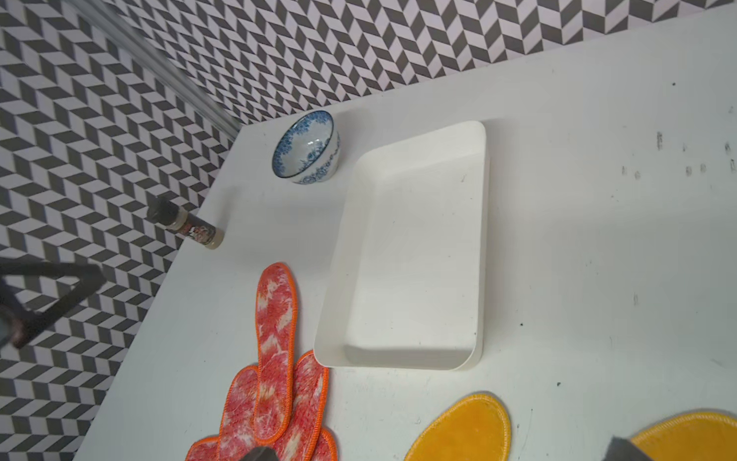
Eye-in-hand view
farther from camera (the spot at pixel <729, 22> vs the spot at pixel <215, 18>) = spot at pixel <215, 18>
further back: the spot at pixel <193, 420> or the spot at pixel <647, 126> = spot at pixel <193, 420>
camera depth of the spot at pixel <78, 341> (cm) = 64.9
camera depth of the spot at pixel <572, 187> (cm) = 32.0
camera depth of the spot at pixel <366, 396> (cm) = 33.6
